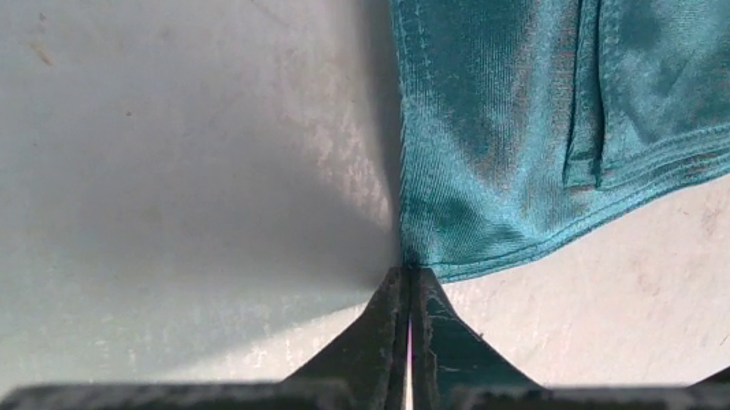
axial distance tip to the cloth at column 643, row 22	6 centimeters
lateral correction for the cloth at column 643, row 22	right
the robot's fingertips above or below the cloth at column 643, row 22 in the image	below
